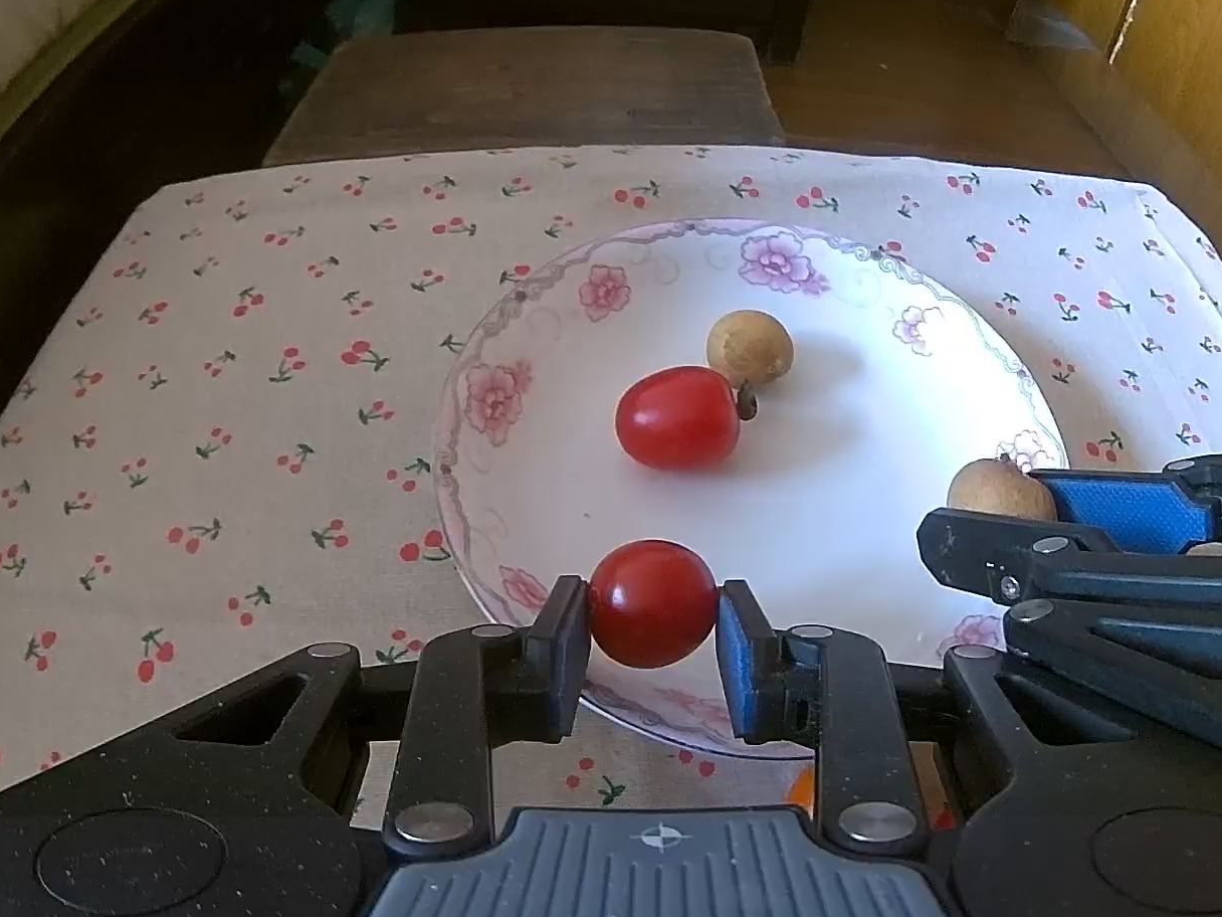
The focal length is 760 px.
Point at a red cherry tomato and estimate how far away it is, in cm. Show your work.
Pixel: (652, 602)
Edges: (653, 540), (653, 669)
Apparent span = 669 - 540 = 129 px
Real span ≈ 2.5 cm
Depth = focal length × real span / apparent span = 760 × 2.5 / 129 = 14.7 cm
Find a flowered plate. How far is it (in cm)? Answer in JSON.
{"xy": [500, 392], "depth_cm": 22.3}
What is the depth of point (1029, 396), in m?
0.22
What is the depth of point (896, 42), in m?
1.02
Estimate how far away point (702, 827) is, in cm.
6.1
